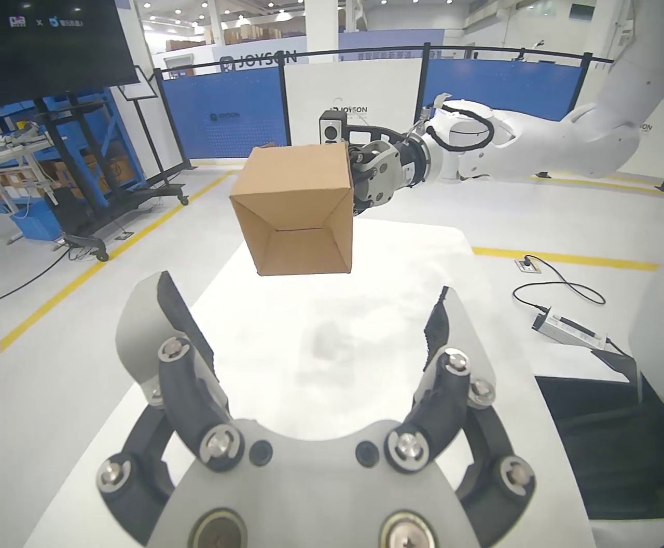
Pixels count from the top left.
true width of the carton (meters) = 0.08
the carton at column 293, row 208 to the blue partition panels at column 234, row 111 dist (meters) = 3.39
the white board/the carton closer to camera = carton
